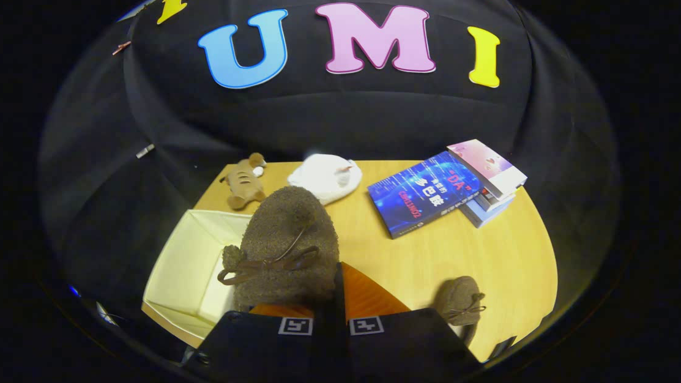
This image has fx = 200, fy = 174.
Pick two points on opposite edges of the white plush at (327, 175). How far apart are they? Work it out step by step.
Actual span ≈ 15.5 cm
Edge pixels: (303, 162), (353, 191)
Span in the image = √((353 − 303)² + (191 − 162)²) = 58 px
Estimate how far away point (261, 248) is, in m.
0.127
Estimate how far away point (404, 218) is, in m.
0.419
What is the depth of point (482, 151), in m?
0.501
